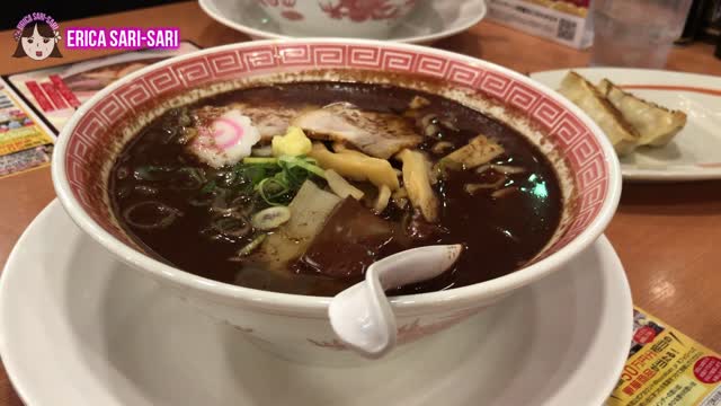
### Pick the nearer of the gyoza dumpling at (644, 115) and the white ceramic spoon.
The white ceramic spoon

